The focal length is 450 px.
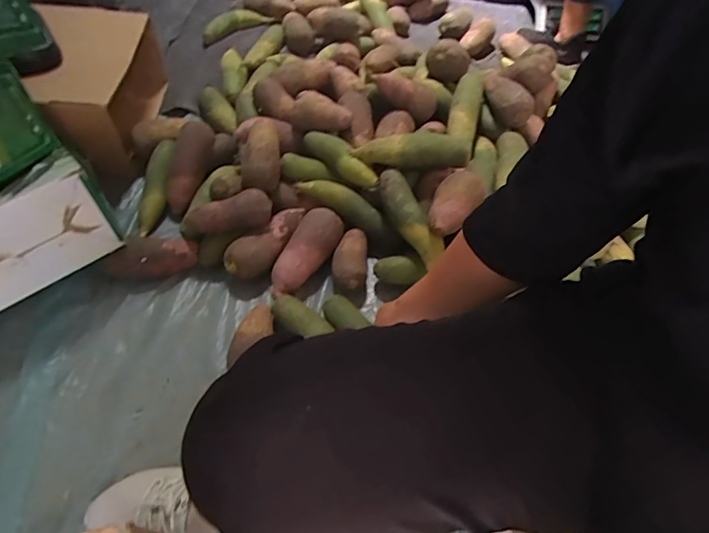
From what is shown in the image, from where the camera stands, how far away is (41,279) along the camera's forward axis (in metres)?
0.67

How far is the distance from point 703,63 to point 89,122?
892 mm

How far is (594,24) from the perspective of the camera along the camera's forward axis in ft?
4.66

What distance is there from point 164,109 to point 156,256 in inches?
20.65

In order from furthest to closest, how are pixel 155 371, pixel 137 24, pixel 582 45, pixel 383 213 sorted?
pixel 582 45 > pixel 137 24 > pixel 383 213 > pixel 155 371

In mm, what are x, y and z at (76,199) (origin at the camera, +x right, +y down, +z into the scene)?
(-408, -98, 657)

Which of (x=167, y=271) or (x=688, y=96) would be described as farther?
(x=167, y=271)

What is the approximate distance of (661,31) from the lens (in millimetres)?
203

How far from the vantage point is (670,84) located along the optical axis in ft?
0.66

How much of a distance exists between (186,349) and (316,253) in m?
0.26

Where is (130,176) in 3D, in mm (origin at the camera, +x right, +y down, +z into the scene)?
(-475, -191, 948)

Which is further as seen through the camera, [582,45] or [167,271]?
[582,45]

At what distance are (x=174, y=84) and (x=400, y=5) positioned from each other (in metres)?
0.76

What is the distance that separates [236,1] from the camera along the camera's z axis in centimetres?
147.1

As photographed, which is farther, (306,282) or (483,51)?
(483,51)

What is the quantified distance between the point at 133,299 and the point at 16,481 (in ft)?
0.96

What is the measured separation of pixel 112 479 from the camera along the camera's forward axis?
0.59 m

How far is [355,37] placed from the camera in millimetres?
1250

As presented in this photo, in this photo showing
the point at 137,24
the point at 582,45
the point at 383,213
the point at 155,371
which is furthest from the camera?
the point at 582,45

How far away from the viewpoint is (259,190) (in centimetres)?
78.6

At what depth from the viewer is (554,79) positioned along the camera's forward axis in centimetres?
101.1

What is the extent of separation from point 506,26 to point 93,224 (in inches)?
58.38

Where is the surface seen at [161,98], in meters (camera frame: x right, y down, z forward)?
(-0.476, -0.414, 1.107)
